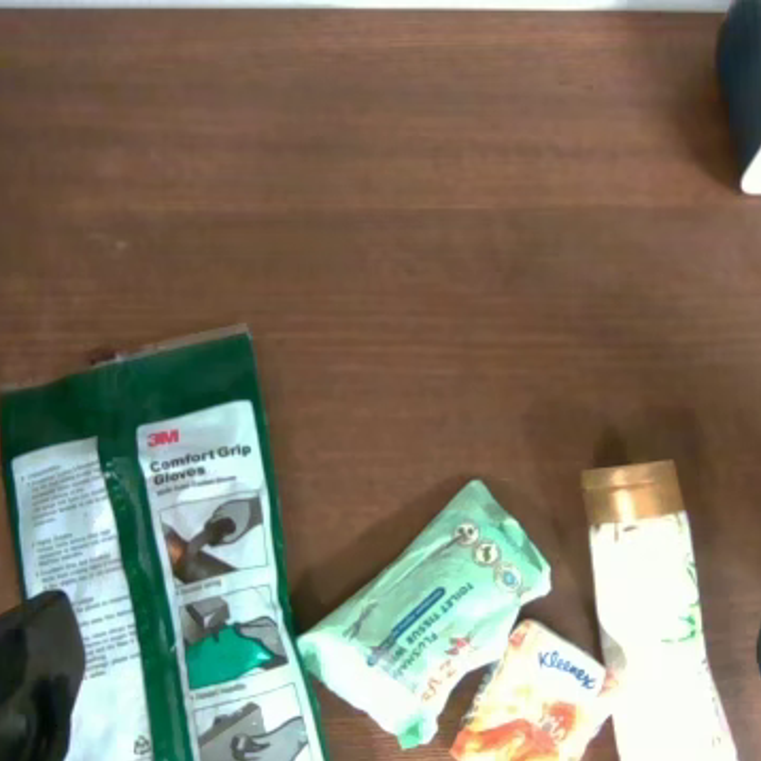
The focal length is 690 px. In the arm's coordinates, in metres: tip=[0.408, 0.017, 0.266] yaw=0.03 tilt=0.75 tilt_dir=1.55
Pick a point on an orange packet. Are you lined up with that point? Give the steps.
Orange packet: pixel (538, 711)
Where the gripper would land, going straight down: (399, 601)
Gap right in the image: about 0.067 m
Gap up in the image: about -0.049 m
Image right, in the arm's axes = (cos(yaw), sin(yaw)) = (cos(0.03), sin(0.03)) = (1.000, 0.030)
Image up, in the arm's axes = (-sin(yaw), cos(yaw)) = (-0.030, 1.000)
Move = gap right * image right + gap up * image up = 0.067 * (1.000, 0.030) + (-0.049) * (-0.030, 1.000) = (0.068, -0.047) m
New position = tip + move = (0.408, 0.017) + (0.068, -0.047) = (0.476, -0.030) m
Distance to move = sqrt(0.068^2 + (-0.047)^2) = 0.083 m
Lined up (within 0.02 m)? 0.083 >= 0.02, so no
